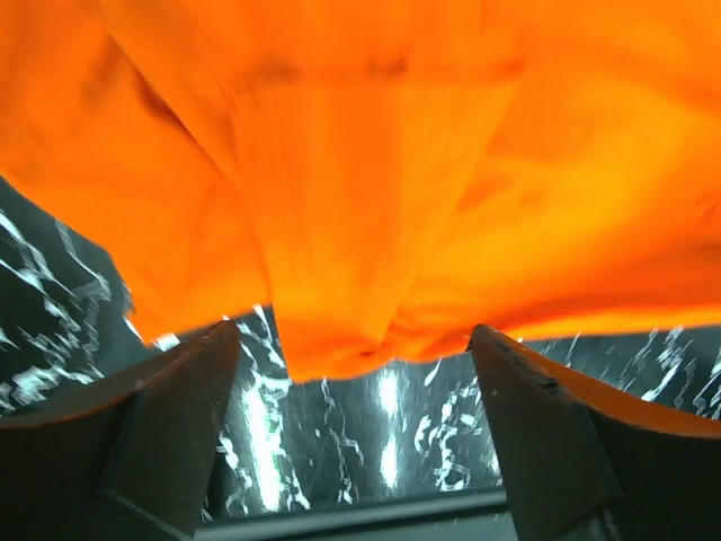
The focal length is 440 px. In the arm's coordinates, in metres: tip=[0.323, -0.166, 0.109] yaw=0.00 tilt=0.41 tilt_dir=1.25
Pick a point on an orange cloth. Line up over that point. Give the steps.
Orange cloth: pixel (401, 171)
Going straight down, the gripper lands at: (336, 238)
Offset right in the image: about 0.031 m
Offset up in the image: about 0.034 m
Image right, in the arm's axes = (cos(yaw), sin(yaw)) = (cos(0.00), sin(0.00)) = (1.000, 0.000)
Image up, in the arm's axes = (-sin(yaw), cos(yaw)) = (0.000, 1.000)
Move = offset right * image right + offset up * image up = 0.031 * (1.000, 0.000) + 0.034 * (0.000, 1.000) = (0.031, 0.034) m
Goal = tip + move = (0.323, -0.166) + (0.031, 0.034) = (0.354, -0.132) m
Distance to move = sqrt(0.031^2 + 0.034^2) = 0.046 m
Already lined up (within 0.02 m)? 0.046 >= 0.02, so no
